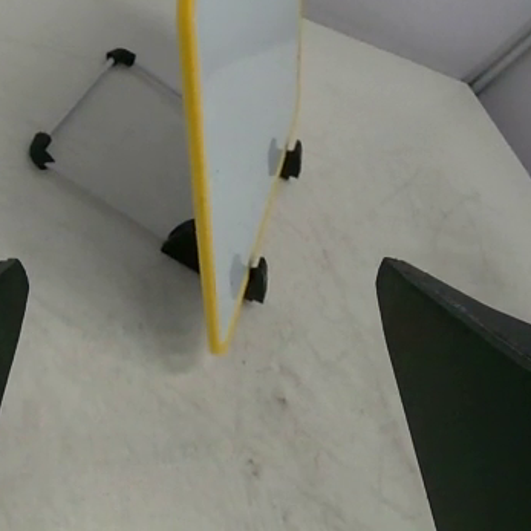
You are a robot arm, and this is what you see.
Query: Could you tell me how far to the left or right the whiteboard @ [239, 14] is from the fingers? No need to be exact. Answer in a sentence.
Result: Compared with the fingertips, the whiteboard @ [239, 14] sits off to the side by 16 mm to the right.
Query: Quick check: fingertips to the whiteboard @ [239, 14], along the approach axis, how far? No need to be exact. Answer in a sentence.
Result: The gripper's remaining advance to be level with the whiteboard @ [239, 14] is 167 mm.
